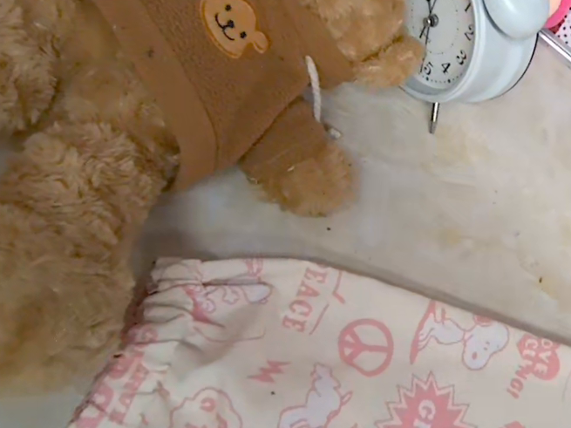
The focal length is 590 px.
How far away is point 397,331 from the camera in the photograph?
1.119 ft

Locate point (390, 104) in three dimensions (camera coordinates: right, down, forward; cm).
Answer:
(7.6, -7.4, 42.4)

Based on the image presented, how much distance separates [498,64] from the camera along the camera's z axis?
35.8cm

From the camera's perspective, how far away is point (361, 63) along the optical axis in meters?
0.361

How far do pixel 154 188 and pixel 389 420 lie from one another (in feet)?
0.526

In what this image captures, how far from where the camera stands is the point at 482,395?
334mm

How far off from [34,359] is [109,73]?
0.123 meters

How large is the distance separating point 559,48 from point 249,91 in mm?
366

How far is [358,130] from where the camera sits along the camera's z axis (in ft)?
1.337

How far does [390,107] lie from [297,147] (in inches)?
4.38

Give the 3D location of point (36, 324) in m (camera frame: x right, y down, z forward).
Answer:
(-0.076, 0.033, 0.236)

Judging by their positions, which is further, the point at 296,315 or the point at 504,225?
the point at 504,225

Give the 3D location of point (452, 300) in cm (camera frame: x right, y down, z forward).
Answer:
(10.3, 5.1, 36.0)

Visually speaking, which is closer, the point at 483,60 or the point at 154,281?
the point at 154,281

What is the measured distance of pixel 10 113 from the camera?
293mm

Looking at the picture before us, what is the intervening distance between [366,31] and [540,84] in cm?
21.1

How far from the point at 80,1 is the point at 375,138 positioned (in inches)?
7.36

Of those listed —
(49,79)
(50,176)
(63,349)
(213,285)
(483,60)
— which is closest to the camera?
(63,349)

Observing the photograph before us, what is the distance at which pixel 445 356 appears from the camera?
1.118 ft

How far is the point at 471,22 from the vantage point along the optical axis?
353 millimetres

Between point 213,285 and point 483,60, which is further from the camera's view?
point 483,60

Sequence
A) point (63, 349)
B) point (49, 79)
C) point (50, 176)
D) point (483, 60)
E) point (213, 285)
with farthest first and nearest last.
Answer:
point (483, 60), point (213, 285), point (49, 79), point (50, 176), point (63, 349)

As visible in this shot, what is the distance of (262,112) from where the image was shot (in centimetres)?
33.2
